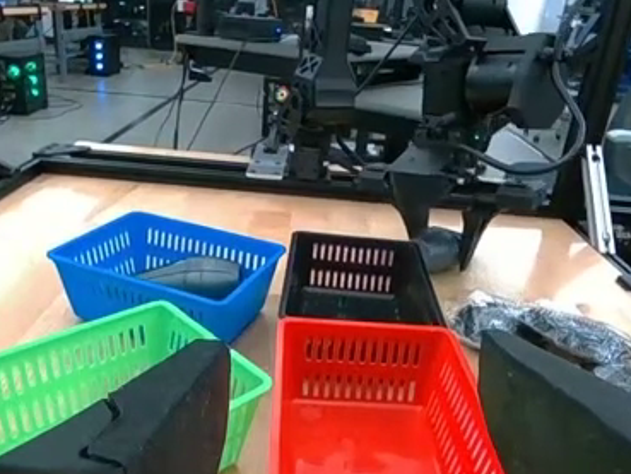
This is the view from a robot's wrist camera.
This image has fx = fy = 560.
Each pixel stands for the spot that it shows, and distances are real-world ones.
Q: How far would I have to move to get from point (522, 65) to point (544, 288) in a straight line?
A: 24.1cm
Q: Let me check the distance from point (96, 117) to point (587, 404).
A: 389.5cm
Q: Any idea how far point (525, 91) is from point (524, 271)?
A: 23.7cm
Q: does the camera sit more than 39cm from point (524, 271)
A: Yes
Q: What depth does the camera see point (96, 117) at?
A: 359.1cm
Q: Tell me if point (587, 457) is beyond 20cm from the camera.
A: No
